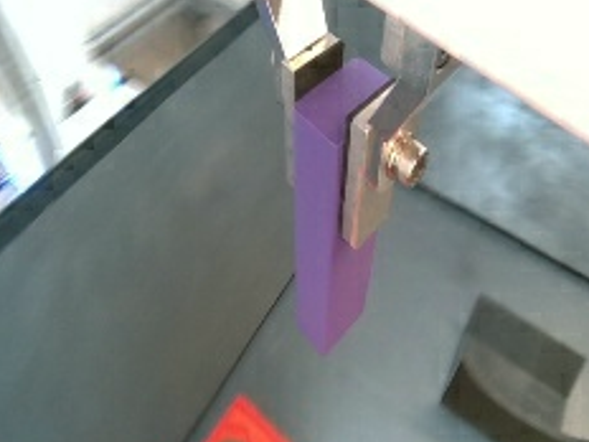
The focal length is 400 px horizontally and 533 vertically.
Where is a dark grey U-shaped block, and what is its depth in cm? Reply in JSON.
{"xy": [511, 382], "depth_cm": 44.3}
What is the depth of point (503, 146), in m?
0.543
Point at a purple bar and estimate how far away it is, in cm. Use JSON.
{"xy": [333, 278], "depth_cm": 16.4}
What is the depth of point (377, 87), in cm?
13.8
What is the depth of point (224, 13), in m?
0.919
